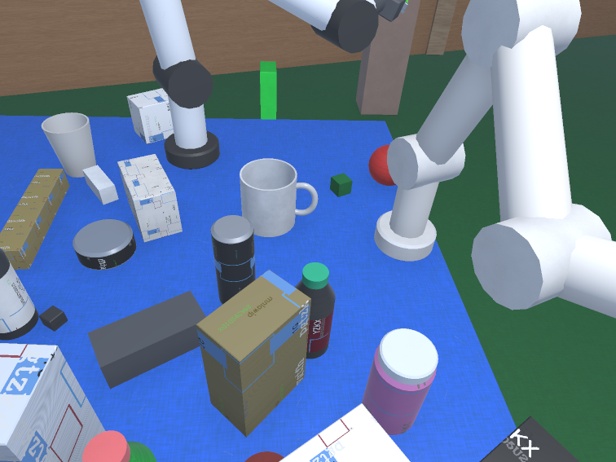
How far into the scene is the block at (x=100, y=184), counting from the camera? -> Around 77.1 centimetres.
What is the Euclidean distance between the block at (x=100, y=184) and the jar at (x=400, y=379)? -> The distance is about 61.1 centimetres.
Range to the jar at (x=400, y=379)? -> 42.4 centimetres, roughly.
depth of the can at (x=104, y=244) -> The can at (x=104, y=244) sits about 65.5 centimetres away.
Tell me the distance from the viewpoint to point (x=539, y=442). -> About 27.9 centimetres from the camera.
Point (x=235, y=335) to the can at (x=104, y=244), how far? -> 34.8 centimetres
How far from the camera would you say point (x=503, y=455) is? -> Close to 27.2 centimetres.
What distance separates point (x=235, y=335) from the camera? -> It's about 40.8 centimetres away.
